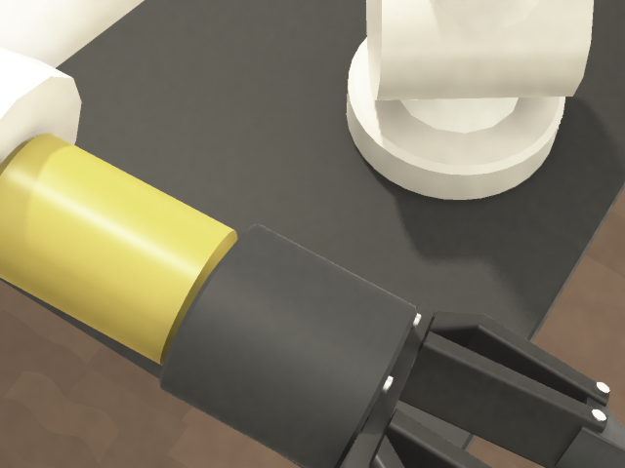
Input: Work out which of the surface at column 264, row 209 and the surface at column 68, row 202 is closer to the camera.
Output: the surface at column 68, row 202
Input: Estimate how far from the lens the surface at column 245, row 409 is. A rough figure will do. Say it as you would aloud.
Output: twenty-nine centimetres
Input: Checking: how far is the surface at column 384, row 185 from my camera right now? A rough figure will do. Say it as you would aloud.
Output: sixty-eight centimetres
Input: Is the surface at column 376, row 116 nearer than 40 centimetres to the camera or not? True or false?
Output: false
Input: Find how much deeper the surface at column 106, row 388 is than the surface at column 546, row 409 in this image. A rough figure will do. Say it as you would aloud.
Output: one hundred twenty-nine centimetres
Input: What's the straight distance from the surface at column 68, row 202 over to the surface at column 264, row 209? A rough figure will do. Say it as you would aloud.
Output: thirty-seven centimetres
